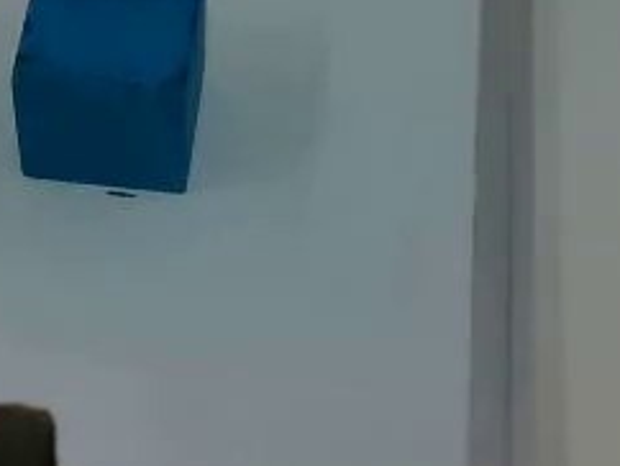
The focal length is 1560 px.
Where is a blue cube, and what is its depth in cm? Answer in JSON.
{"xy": [111, 52], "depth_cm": 43.9}
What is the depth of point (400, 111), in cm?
48.7
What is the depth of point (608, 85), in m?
0.496
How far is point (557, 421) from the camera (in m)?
0.422
